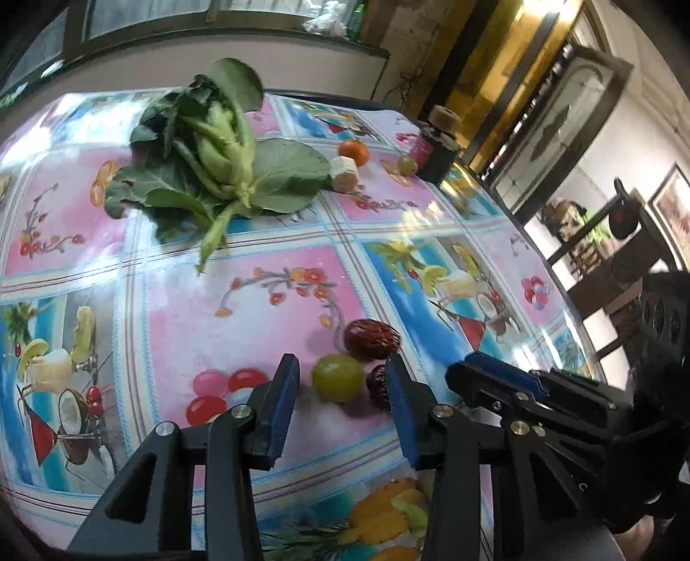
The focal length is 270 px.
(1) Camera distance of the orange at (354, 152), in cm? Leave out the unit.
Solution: 23.0
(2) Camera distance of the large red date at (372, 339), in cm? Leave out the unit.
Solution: 12.9
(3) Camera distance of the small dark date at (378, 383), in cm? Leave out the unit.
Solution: 12.2
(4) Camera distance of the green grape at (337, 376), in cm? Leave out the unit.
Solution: 11.3
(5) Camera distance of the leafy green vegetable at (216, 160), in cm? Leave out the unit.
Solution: 14.8
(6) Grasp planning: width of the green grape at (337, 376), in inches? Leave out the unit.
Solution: 1.0
